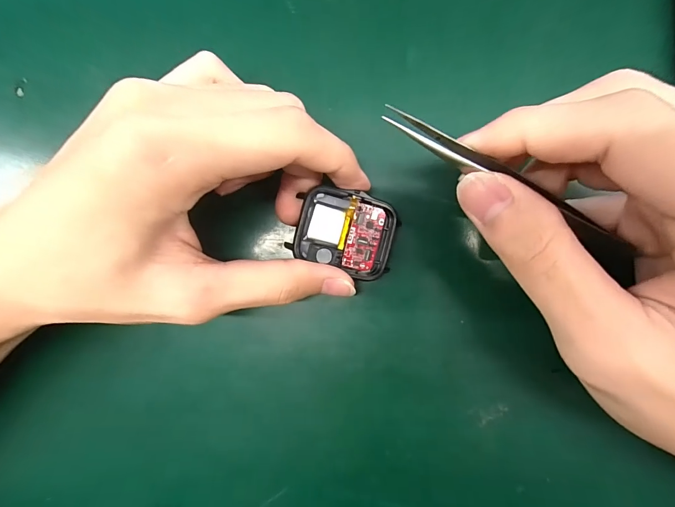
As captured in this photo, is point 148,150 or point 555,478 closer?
point 148,150

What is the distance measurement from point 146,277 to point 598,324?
0.476 ft

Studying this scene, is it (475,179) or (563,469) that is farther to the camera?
(563,469)

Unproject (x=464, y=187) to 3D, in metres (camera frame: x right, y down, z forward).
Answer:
(0.043, -0.022, 0.118)

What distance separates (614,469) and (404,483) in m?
0.091

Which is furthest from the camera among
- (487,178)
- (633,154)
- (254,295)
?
(254,295)

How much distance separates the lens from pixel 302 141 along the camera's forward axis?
12.0 centimetres

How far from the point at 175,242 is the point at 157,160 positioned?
0.119 feet

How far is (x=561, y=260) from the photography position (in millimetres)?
103

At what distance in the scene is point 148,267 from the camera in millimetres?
124

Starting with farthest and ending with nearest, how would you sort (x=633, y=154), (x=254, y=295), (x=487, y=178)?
(x=254, y=295) → (x=487, y=178) → (x=633, y=154)

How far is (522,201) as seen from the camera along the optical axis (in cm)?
11.0

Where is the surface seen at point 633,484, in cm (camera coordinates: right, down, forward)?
(12.9, 10.1, 15.1)

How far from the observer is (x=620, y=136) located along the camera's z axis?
8.7 centimetres

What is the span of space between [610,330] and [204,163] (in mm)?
127

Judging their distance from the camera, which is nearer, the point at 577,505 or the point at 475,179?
the point at 475,179

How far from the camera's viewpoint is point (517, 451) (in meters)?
0.158

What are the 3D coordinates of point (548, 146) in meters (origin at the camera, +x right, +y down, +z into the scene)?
(0.061, -0.031, 0.100)

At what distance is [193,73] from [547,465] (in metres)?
0.230

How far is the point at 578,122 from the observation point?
0.307ft

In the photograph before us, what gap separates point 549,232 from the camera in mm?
103

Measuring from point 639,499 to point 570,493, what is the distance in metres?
0.030

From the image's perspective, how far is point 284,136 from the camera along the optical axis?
117 millimetres
